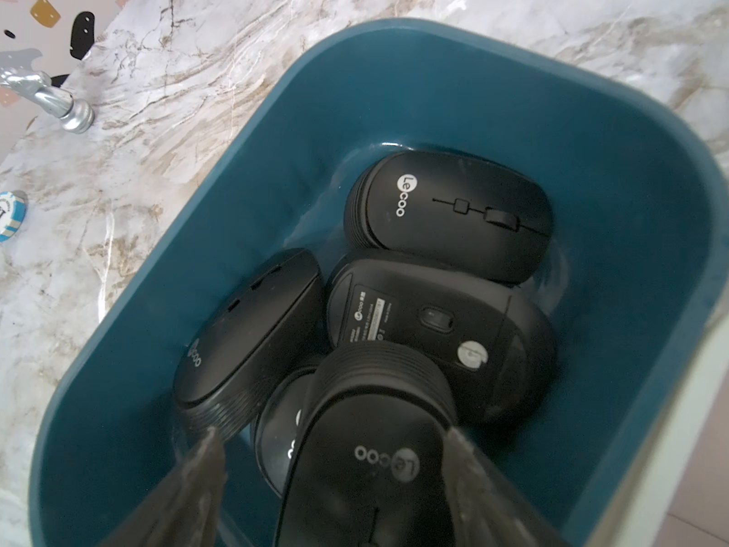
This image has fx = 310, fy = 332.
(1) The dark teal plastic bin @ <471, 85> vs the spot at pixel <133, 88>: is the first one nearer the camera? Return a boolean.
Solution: True
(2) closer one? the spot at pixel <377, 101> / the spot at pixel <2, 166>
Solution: The spot at pixel <377, 101>.
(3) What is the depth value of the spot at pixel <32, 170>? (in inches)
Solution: ~9.4 inches.
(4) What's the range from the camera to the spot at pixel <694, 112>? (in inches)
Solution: ~6.8 inches.
